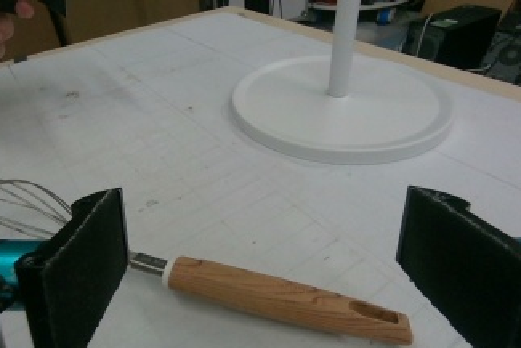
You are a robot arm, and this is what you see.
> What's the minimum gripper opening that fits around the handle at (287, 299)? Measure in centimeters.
1.9 cm.
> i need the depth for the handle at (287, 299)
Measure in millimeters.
165 mm.
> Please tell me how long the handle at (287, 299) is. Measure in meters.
0.119 m.
